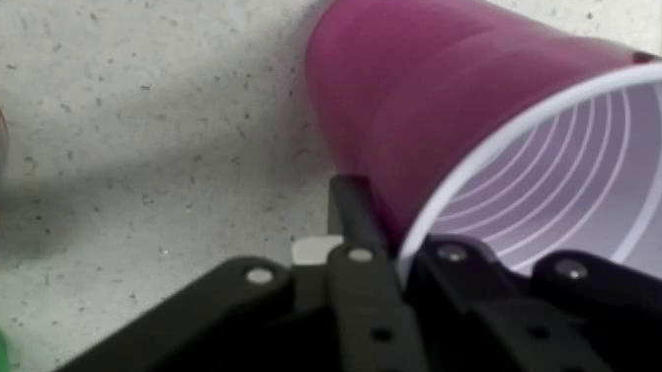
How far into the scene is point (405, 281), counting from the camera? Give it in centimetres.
Somewhere near 13.8 centimetres.
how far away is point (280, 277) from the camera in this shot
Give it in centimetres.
The camera is 12.1 centimetres from point (280, 277).
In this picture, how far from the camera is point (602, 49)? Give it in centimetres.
Maybe 13.9 centimetres.
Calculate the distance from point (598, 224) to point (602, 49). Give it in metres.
Roughly 0.074 metres in a straight line.
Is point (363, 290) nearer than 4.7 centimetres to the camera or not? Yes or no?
No
